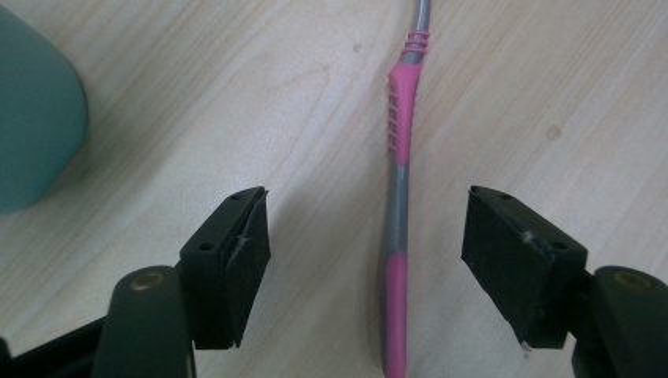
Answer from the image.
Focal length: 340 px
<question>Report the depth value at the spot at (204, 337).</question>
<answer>Roughly 7.1 cm</answer>
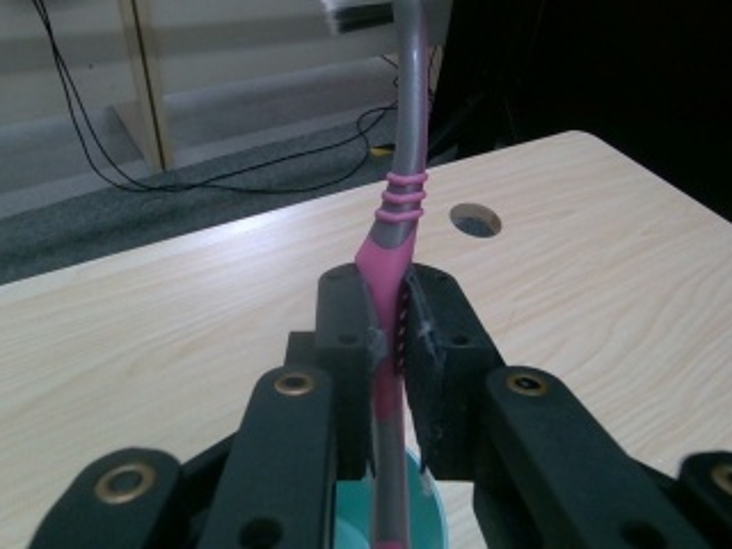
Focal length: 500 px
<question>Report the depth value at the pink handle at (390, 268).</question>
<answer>Roughly 9.6 cm</answer>
